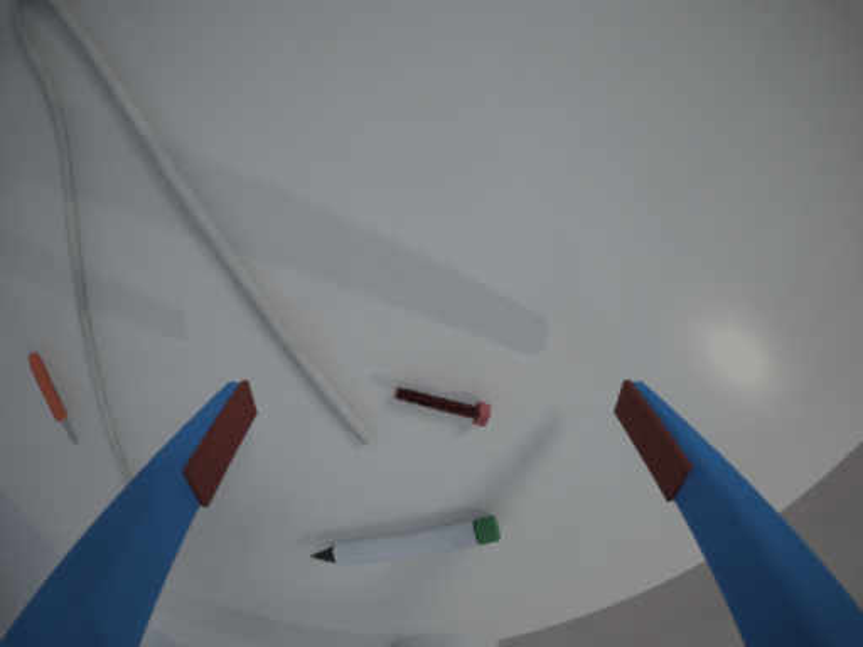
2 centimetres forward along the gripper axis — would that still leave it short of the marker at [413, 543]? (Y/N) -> N
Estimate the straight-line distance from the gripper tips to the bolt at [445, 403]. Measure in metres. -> about 0.020 metres
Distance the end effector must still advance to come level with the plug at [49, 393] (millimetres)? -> about 19 millimetres
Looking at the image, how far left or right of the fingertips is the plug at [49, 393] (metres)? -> left 0.210 metres
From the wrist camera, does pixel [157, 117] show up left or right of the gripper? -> left
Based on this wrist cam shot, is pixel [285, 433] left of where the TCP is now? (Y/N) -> Y
